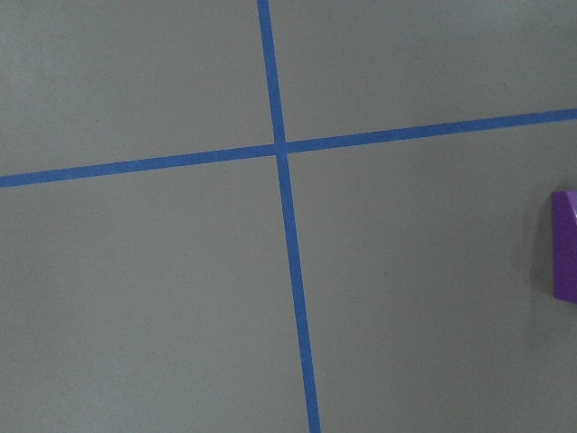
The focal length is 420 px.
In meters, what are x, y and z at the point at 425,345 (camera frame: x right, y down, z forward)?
(0.119, 0.111, 0.366)

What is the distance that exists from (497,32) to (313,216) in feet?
0.751

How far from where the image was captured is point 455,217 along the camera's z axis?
36.6 centimetres

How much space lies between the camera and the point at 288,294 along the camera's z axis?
36.5 cm

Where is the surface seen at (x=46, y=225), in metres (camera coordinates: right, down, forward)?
(-0.211, 0.006, 0.364)

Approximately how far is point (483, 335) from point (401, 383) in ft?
0.274

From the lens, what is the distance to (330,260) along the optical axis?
1.199ft

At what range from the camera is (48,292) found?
14.32 inches

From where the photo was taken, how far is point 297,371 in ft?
1.197

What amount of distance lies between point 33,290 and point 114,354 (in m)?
0.089

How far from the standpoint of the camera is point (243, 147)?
0.365 m

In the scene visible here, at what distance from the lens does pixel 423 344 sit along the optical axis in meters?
0.366

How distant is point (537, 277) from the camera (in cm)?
36.7

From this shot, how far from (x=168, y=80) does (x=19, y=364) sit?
0.916 feet

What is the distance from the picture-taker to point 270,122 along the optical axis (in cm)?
36.6

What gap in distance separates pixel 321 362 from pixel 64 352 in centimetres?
22.3

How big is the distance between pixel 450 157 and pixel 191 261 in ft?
0.797

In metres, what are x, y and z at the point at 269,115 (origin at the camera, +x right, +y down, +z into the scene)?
(-0.017, -0.091, 0.366)
